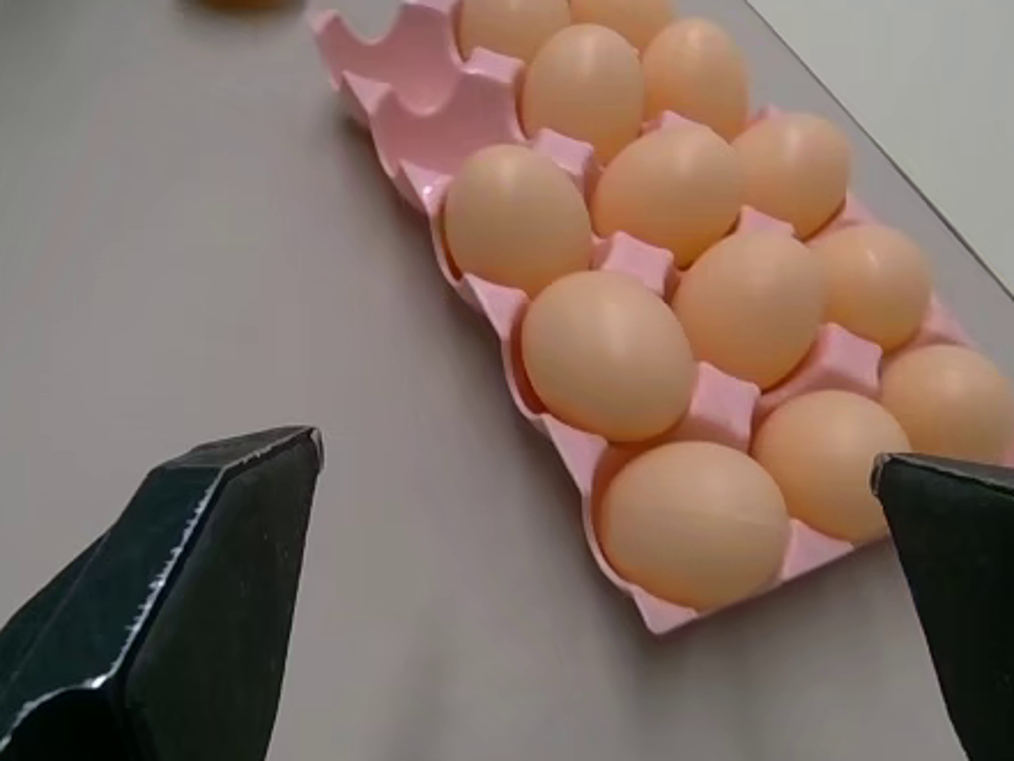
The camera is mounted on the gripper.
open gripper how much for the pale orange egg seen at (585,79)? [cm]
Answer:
Approximately 3.8 cm.
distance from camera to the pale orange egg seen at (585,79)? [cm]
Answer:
Approximately 27.9 cm.
